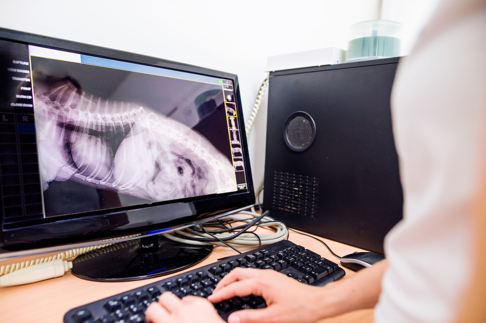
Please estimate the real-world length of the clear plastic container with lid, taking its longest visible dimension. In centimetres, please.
14.2 centimetres
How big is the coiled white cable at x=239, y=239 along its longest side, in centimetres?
26.2 centimetres
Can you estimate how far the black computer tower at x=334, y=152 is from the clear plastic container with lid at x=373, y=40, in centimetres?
33.6 centimetres
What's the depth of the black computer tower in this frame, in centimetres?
76.1 centimetres
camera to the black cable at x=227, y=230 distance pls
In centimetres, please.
73.4 centimetres
